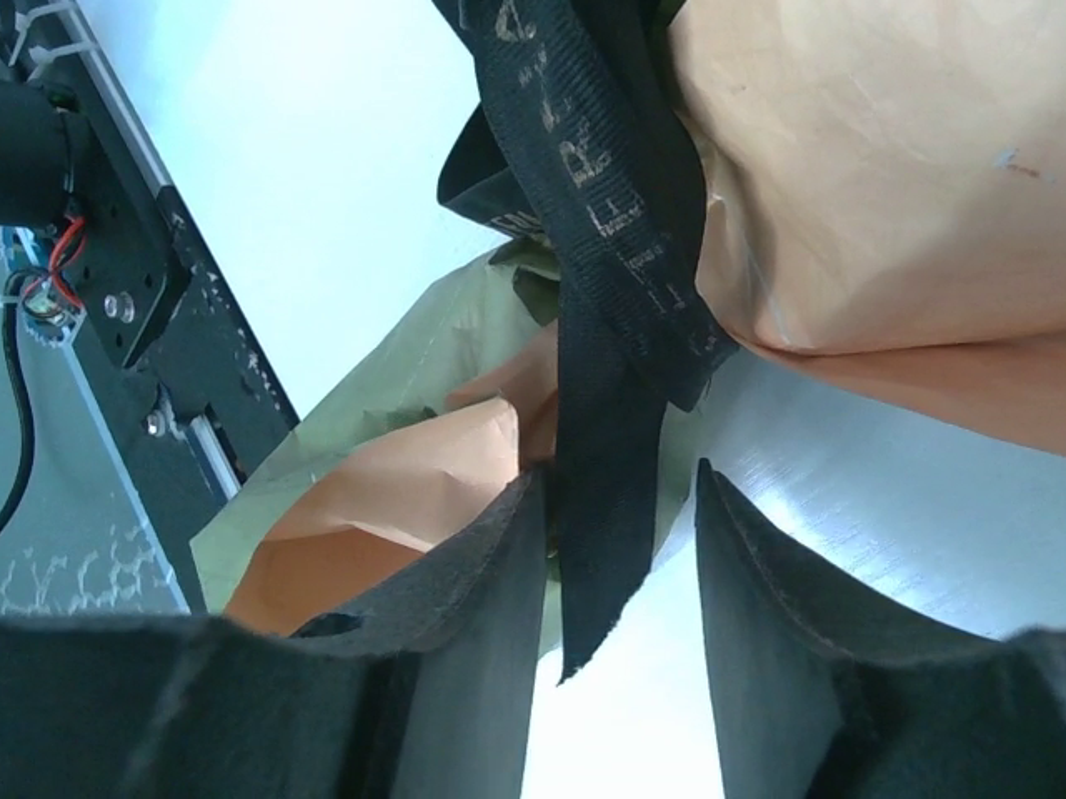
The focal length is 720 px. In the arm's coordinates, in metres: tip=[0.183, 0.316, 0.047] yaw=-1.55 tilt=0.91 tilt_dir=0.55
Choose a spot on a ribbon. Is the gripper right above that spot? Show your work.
Ribbon: pixel (610, 250)
Going straight down, the gripper lands at: (623, 481)
Gap right in the picture: about 0.006 m
Gap up in the picture: about 0.046 m
Picture right, in the arm's axes = (cos(yaw), sin(yaw)) = (cos(-1.55), sin(-1.55)) = (0.021, -1.000)
Picture up, in the arm's axes = (-sin(yaw), cos(yaw)) = (1.000, 0.021)
Move = gap right * picture right + gap up * picture up = 0.006 * (0.021, -1.000) + 0.046 * (1.000, 0.021) = (0.046, -0.005) m
Goal = tip + move = (0.183, 0.316) + (0.046, -0.005) = (0.229, 0.311) m
Length of the move = sqrt(0.046^2 + (-0.005)^2) = 0.046 m
Lined up (within 0.02 m)? 0.046 >= 0.02, so no
